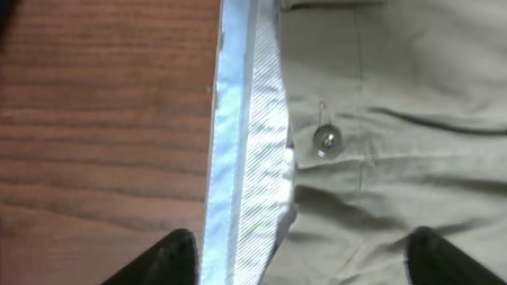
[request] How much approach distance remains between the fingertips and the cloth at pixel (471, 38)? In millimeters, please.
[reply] Roughly 128 millimeters.
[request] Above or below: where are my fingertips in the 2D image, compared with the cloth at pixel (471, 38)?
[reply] Below.
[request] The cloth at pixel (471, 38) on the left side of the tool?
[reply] No.
